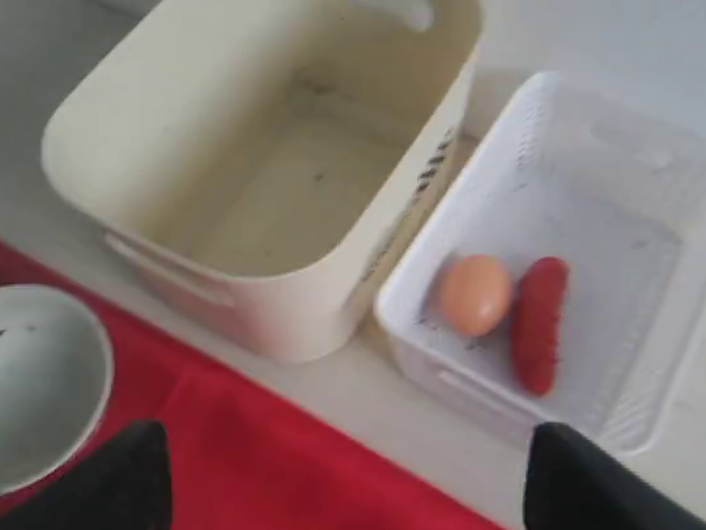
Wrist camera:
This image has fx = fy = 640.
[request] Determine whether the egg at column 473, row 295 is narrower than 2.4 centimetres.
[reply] No
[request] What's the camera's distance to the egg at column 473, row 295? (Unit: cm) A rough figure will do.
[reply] 40 centimetres
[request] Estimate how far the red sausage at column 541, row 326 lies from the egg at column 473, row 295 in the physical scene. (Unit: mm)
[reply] 46 millimetres
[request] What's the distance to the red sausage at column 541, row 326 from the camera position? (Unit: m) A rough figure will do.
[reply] 0.40 metres
